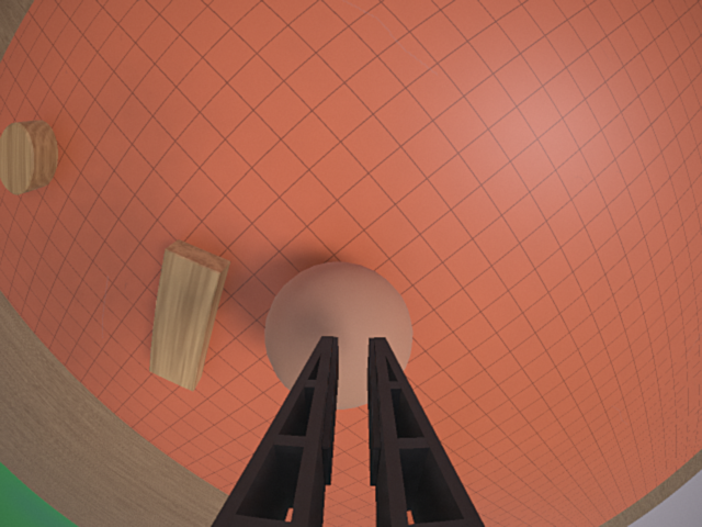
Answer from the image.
**How far do you reckon the surface at (551,53) is from the block at (185,312)? (Unit: centimetres)**
23.6cm

**Estimate the camera's range to the surface at (551,53). (Unit: centimetres)**
13.4cm

**Range to the block at (185,312)? (Unit: centimetres)**
17.1cm

**how about the ball at (342,314), is it farther than 20cm from the camera
Write 1 for yes and 0 for no.**
0

**How far away does the surface at (190,363) sit from the point where this was shot? (Unit: centimetres)**
18.4cm

